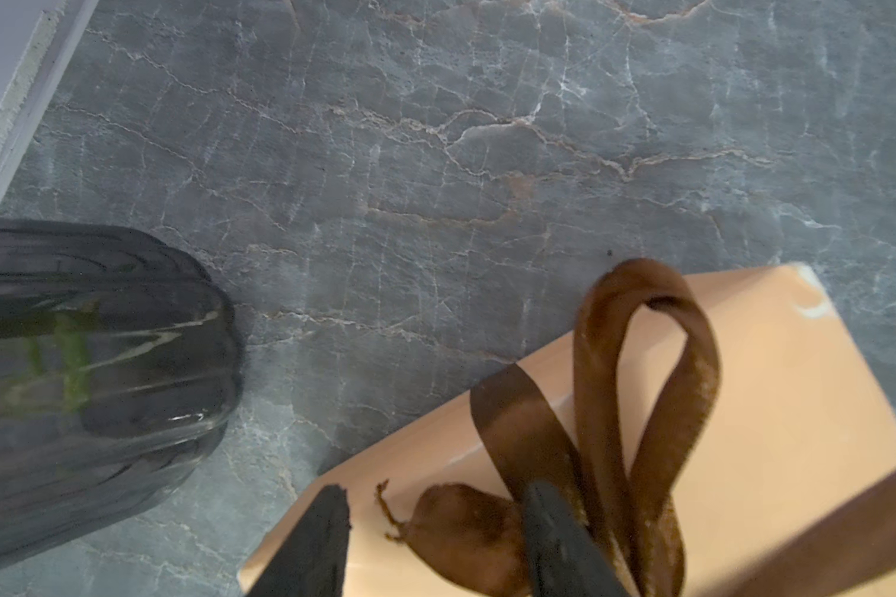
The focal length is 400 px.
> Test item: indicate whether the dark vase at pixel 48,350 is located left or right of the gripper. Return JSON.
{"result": "left"}
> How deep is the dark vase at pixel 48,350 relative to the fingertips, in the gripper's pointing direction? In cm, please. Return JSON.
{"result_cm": 2}
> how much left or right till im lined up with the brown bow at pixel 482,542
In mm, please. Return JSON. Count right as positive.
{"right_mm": 13}
